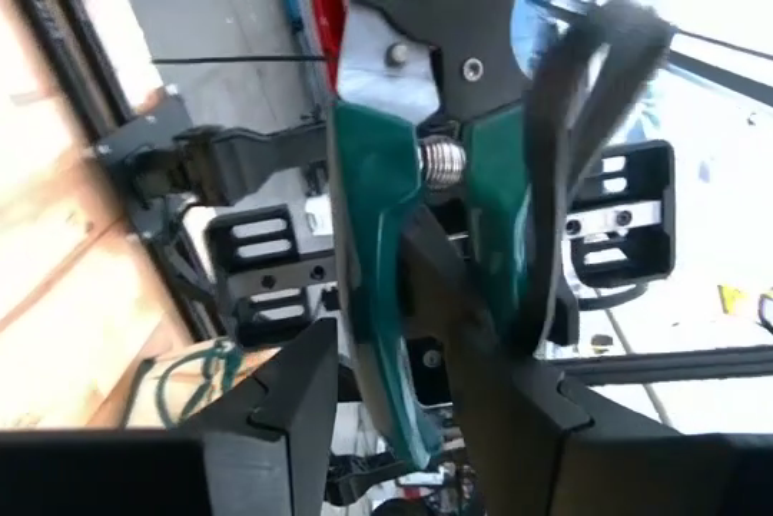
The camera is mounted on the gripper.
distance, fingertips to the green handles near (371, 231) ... 2.7 cm
